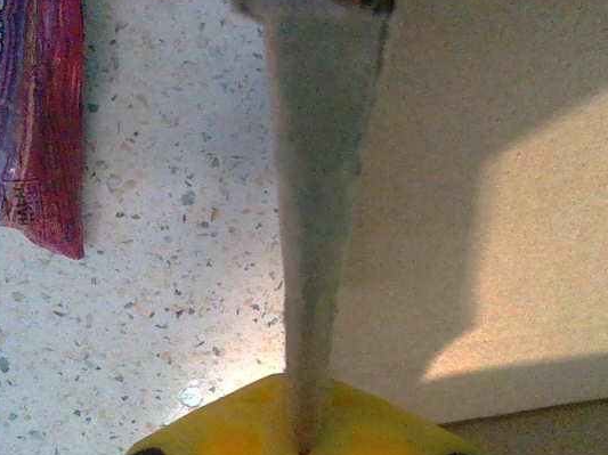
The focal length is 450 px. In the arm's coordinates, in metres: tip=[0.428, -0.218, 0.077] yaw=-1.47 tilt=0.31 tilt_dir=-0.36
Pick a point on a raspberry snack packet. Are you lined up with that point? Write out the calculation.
Raspberry snack packet: pixel (13, 94)
Going straight down, the gripper lands at: (279, 304)
Offset right in the image ≈ -0.066 m
Offset up in the image ≈ 0.066 m
Image right, in the arm's axes = (cos(yaw), sin(yaw)) = (cos(-1.47), sin(-1.47)) = (0.101, -0.995)
Image up, in the arm's axes = (-sin(yaw), cos(yaw)) = (0.995, 0.101)
Move = offset right × image right + offset up × image up = -0.066 × (0.101, -0.995) + 0.066 × (0.995, 0.101) = (0.059, 0.072) m
Goal = tip + move = (0.428, -0.218) + (0.059, 0.072) = (0.487, -0.146) m
Distance to move = √(0.059² + 0.072²) = 0.093 m
Lined up (within 0.02 m)? 0.093 ≥ 0.02, so no
